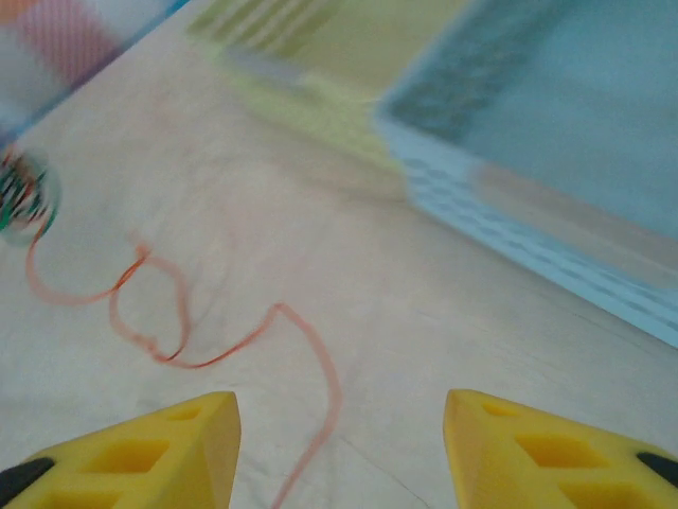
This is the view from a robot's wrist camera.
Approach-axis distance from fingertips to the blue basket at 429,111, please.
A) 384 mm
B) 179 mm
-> B)
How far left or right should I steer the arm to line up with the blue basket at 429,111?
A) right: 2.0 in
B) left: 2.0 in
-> A)
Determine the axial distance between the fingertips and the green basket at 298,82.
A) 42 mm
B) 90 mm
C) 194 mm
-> C)
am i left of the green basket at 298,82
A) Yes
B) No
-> B)
